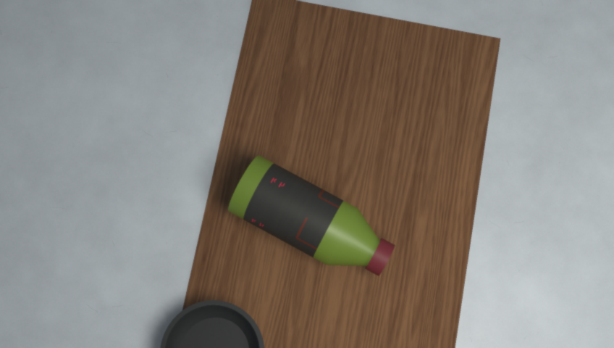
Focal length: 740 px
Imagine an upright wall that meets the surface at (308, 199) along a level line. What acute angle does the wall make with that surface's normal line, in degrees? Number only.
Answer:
22
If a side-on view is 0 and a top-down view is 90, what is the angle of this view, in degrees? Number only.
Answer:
78
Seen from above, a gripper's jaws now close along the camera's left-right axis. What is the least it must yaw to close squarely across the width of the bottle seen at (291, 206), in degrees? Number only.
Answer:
66
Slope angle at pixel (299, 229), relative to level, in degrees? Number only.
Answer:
33
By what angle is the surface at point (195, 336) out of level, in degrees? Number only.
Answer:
0
